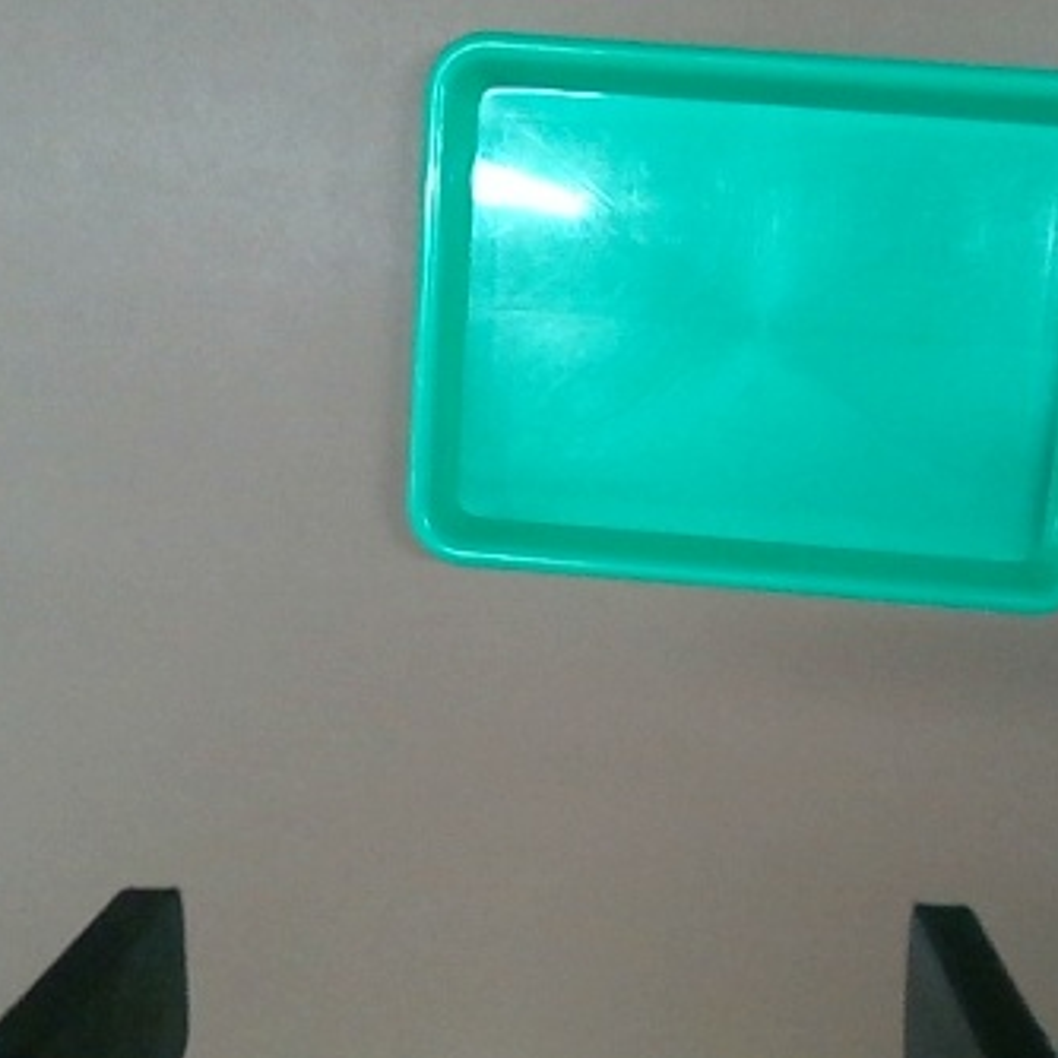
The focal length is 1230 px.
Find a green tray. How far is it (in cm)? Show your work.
Pixel: (780, 321)
Edge pixels: (760, 586), (796, 55)
Apparent size = sqrt((796 - 760)^2 + (586 - 55)^2) = 532 px
True size: about 25.1 cm
Distance = focal length * true size / apparent size = 1230 * 25.1 / 532 = 58.0 cm
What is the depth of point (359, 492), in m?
0.63
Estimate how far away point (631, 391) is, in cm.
61.4
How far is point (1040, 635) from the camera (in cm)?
62.5
